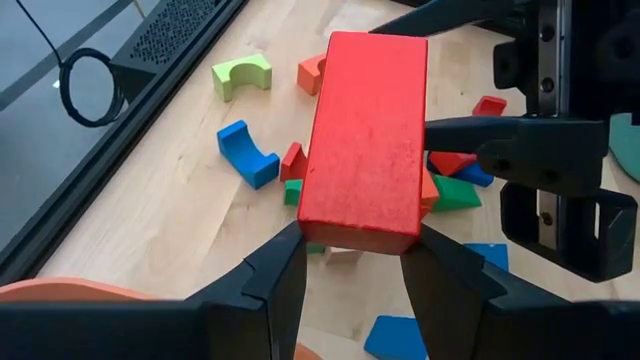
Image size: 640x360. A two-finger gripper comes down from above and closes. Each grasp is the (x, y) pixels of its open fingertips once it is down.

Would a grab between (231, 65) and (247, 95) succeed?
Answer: Yes

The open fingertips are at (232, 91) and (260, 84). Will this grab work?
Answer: No

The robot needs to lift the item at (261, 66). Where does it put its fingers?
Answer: [[207, 93], [273, 71]]

